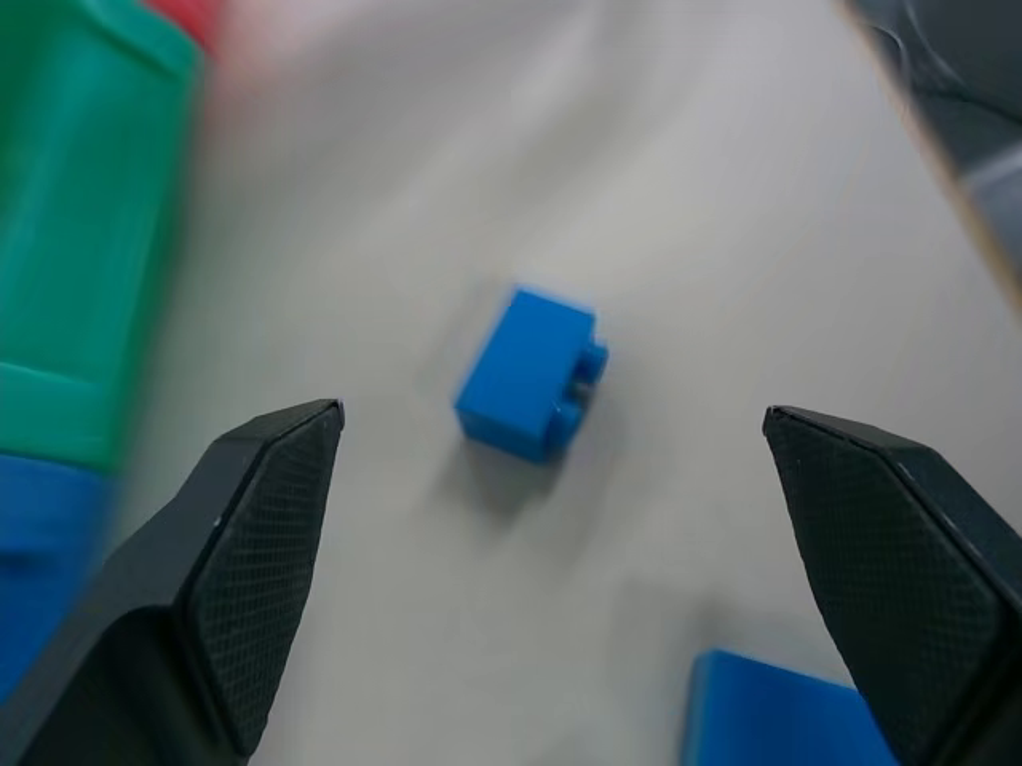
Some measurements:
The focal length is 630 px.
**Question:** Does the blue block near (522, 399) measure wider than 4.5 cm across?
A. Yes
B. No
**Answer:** B

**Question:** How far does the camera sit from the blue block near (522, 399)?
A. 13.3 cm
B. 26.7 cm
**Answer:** A

